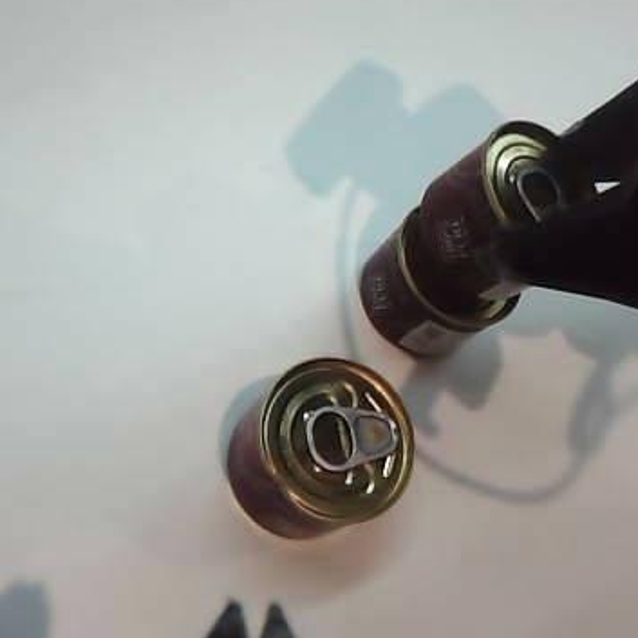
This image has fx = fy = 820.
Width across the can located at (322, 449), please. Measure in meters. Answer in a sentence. Side to side, the width of the can located at (322, 449) is about 0.062m.
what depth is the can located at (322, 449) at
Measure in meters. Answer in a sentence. The scene depth at the can located at (322, 449) is 0.256m.
